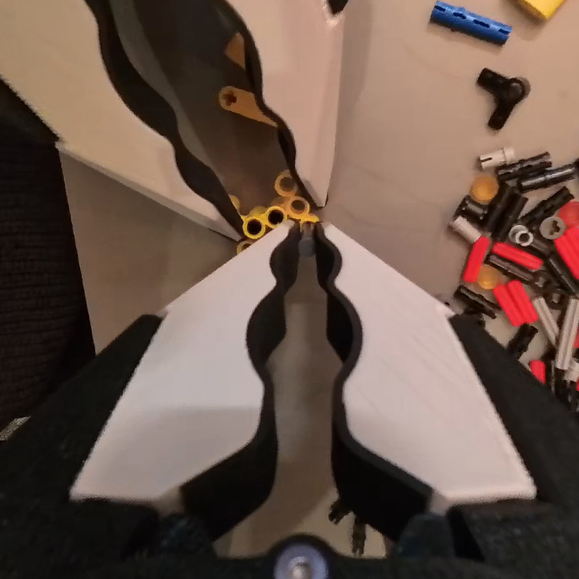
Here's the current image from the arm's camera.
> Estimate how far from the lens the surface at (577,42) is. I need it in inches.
5.2 inches
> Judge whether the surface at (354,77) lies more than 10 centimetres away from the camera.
yes
